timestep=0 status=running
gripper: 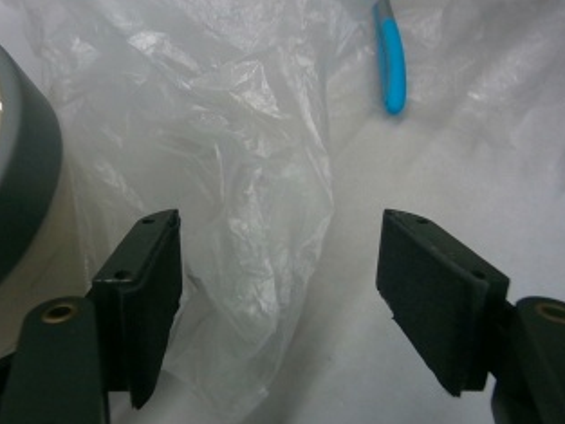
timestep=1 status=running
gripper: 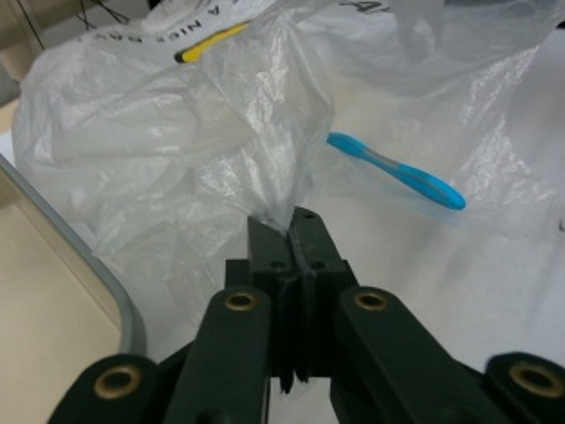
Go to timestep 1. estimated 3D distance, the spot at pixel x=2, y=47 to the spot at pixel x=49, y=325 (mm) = 1572
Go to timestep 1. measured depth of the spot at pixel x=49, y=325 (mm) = 227
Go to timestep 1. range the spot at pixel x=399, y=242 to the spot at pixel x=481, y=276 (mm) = 49
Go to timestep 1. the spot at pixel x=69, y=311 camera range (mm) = 233
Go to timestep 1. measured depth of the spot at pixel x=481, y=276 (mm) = 239
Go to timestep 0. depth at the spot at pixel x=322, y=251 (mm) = 152
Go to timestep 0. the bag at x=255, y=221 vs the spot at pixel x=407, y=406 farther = bag at x=255, y=221
